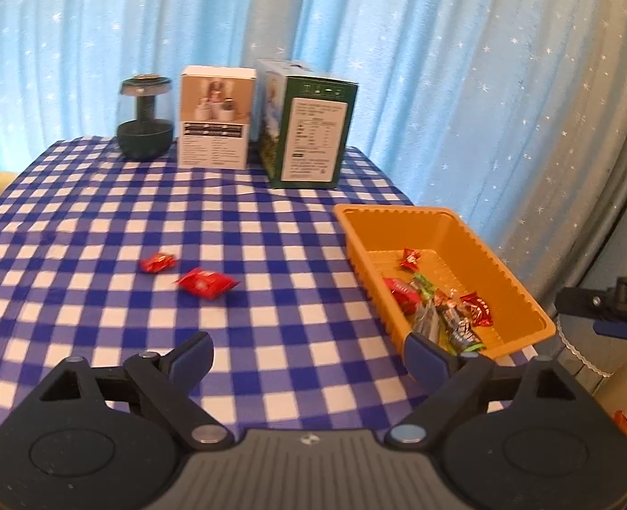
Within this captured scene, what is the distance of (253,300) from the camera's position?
38.1 centimetres

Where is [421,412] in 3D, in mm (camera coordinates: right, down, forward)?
(24, 35, 67)

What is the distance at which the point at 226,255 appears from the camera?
43.2 centimetres

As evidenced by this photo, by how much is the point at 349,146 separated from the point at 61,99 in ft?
2.989

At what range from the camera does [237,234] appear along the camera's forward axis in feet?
1.528

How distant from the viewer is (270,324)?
0.359 meters

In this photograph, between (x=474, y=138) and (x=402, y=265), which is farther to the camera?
(x=474, y=138)

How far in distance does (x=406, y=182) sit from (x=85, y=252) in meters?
0.857

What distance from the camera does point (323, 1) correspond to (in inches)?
26.95

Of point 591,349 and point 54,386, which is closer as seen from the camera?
point 54,386

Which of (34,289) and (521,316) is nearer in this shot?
(34,289)

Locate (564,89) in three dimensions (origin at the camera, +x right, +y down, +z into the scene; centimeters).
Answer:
(78.5, -51.4, 74.7)

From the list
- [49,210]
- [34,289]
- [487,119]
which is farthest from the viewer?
[487,119]

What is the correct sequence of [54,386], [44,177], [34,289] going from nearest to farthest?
1. [54,386]
2. [34,289]
3. [44,177]

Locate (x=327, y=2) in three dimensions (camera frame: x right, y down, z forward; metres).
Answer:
(0.038, -0.636, 0.683)

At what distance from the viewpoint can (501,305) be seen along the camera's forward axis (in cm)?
40.3

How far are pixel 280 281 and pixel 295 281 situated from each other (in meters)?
0.019

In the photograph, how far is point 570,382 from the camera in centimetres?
6.7

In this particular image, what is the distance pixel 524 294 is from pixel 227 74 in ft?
1.918

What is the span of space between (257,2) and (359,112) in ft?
1.250

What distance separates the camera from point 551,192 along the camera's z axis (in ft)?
3.187

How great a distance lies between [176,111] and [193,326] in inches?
18.62

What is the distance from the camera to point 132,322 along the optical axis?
31.9cm
